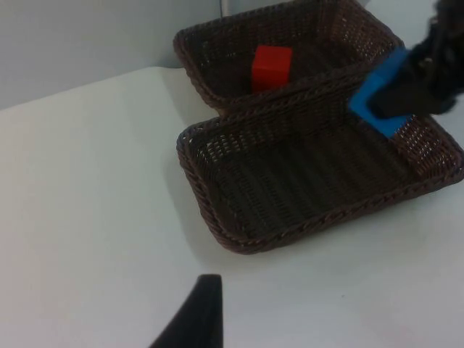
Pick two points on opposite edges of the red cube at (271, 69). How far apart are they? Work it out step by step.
Physical size ≈ 4.9 cm
Endpoints: (252, 68), (289, 71)
Size in the image = √((289 - 252)² + (71 - 68)²) = 37 px
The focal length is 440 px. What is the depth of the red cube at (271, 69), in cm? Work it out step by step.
Depth = focal length · physical size / size in the image = 440 · 4.9 / 37 = 58.3 cm
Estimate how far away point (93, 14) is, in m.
0.623
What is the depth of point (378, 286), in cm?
46.3
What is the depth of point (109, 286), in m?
0.476
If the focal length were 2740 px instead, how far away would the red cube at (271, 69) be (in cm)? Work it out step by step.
Depth = focal length · physical size / size in the image = 2740 · 4.9 / 37 = 362.9 cm
